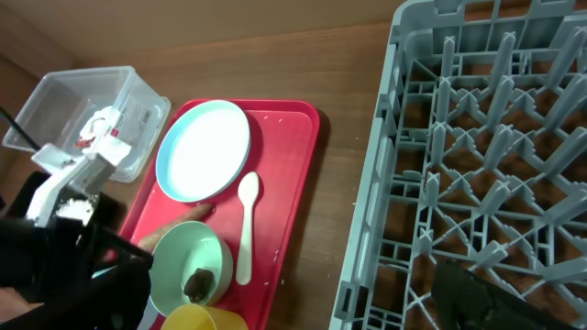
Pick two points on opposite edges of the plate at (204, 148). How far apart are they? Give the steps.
Real size: about 18.5 cm
Edges: (163, 192), (243, 112)
Size in the image = sqrt((243 - 163)^2 + (192 - 112)^2) = 113 px
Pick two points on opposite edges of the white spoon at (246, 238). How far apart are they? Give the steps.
Real size: about 15.5 cm
Edges: (246, 284), (248, 173)
Size in the image = sqrt((248 - 246)^2 + (284 - 173)^2) = 111 px
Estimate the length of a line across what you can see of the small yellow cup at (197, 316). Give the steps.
Real size: about 8.3 cm
Edges: (168, 316), (240, 316)
Size in the image = 240 - 168 = 72 px
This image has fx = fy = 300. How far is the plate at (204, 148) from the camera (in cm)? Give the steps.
Depth = focal length * real size / size in the image = 300 * 18.5 / 113 = 49.1 cm
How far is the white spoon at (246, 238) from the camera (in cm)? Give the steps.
Depth = focal length * real size / size in the image = 300 * 15.5 / 111 = 41.9 cm
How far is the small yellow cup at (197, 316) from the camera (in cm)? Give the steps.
Depth = focal length * real size / size in the image = 300 * 8.3 / 72 = 34.6 cm
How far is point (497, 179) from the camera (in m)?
0.321
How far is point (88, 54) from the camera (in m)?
0.832
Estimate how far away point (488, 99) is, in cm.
35.9
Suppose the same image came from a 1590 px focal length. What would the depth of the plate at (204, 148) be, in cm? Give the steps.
Depth = focal length * real size / size in the image = 1590 * 18.5 / 113 = 260.3 cm
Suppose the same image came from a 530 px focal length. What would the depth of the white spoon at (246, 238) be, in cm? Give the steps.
Depth = focal length * real size / size in the image = 530 * 15.5 / 111 = 74.0 cm
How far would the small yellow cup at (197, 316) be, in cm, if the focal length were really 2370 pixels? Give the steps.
Depth = focal length * real size / size in the image = 2370 * 8.3 / 72 = 273.2 cm
